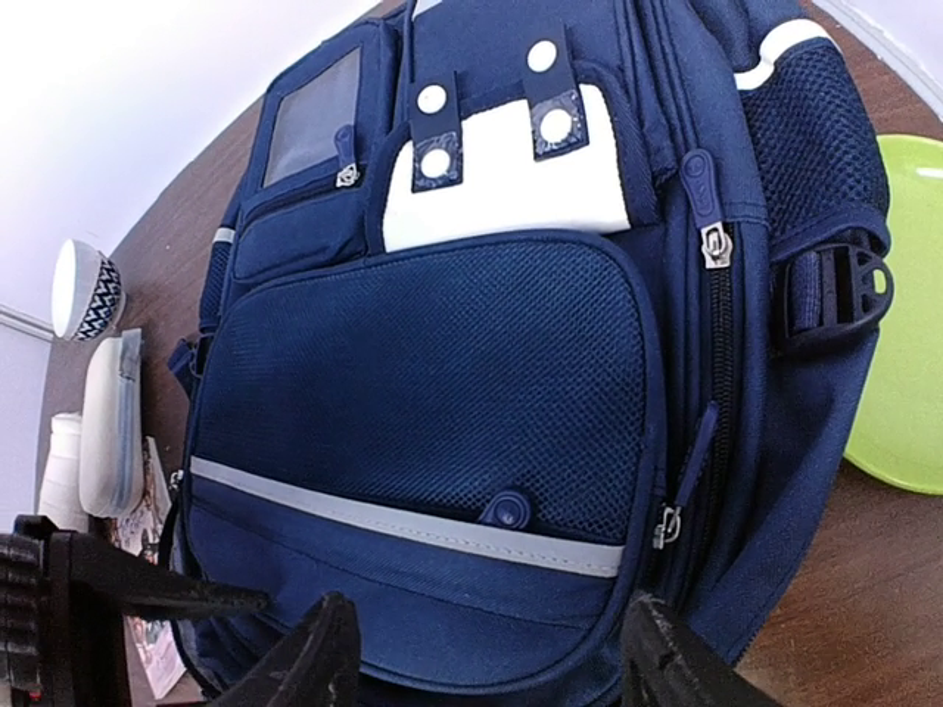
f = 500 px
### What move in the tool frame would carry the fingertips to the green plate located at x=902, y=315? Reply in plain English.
In the end effector's own frame, reaching the green plate located at x=902, y=315 takes a move of 166 millimetres right, 40 millimetres up and 80 millimetres forward.

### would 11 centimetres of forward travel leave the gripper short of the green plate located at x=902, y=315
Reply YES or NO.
NO

